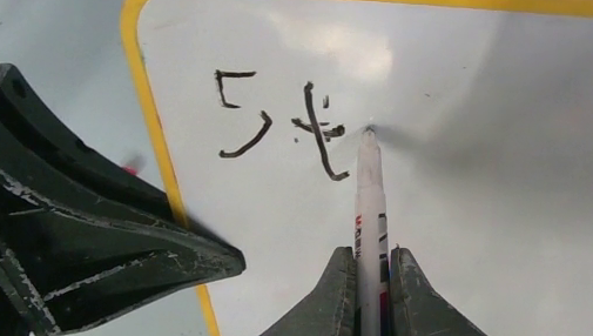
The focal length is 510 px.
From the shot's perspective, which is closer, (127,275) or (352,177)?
(352,177)

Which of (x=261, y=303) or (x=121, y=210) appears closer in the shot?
(x=121, y=210)

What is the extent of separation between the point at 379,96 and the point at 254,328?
0.152m

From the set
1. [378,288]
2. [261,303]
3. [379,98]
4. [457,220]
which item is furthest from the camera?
[261,303]

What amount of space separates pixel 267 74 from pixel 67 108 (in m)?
0.319

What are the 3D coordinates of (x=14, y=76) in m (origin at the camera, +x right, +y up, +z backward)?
(-0.105, 0.034, -0.212)

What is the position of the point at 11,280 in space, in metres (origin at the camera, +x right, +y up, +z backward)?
(-0.105, -0.043, -0.205)

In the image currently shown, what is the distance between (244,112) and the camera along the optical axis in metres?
0.191

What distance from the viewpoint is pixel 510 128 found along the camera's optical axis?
6.58 inches

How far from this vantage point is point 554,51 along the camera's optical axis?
150 millimetres

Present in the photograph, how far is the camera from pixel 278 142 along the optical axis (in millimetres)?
196

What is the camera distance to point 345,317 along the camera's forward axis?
8.9 cm

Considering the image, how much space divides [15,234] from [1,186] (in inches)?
0.79

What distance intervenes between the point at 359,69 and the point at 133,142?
29.6 cm

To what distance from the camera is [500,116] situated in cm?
16.6

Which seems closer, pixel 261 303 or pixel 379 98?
pixel 379 98

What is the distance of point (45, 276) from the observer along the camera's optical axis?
8.42 inches

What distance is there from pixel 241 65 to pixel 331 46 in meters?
0.033

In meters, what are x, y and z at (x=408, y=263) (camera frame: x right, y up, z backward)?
(0.028, -0.024, -0.122)

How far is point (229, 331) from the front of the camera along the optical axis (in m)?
0.274

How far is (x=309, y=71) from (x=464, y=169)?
0.066 meters

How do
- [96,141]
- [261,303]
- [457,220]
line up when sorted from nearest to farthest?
[457,220] → [261,303] → [96,141]

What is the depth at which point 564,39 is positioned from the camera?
147 mm
